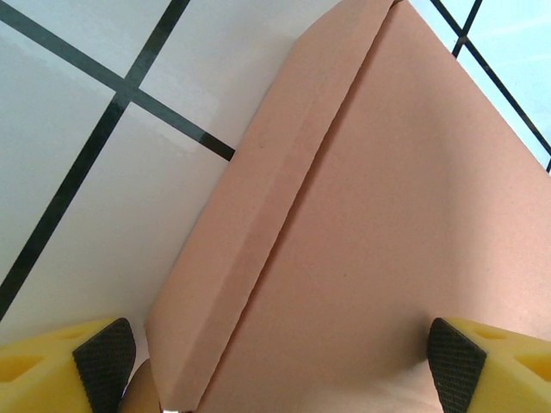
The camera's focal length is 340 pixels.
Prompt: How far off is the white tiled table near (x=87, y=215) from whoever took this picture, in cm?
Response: roughly 8.7 cm

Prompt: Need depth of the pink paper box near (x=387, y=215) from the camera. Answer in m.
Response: roughly 0.086 m

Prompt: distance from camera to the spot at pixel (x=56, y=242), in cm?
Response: roughly 8.5 cm

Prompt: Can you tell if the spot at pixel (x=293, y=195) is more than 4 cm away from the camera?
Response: yes

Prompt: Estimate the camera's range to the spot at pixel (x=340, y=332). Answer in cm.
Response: roughly 8.1 cm

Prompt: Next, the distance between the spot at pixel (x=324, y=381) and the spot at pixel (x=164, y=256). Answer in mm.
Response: roughly 54 mm

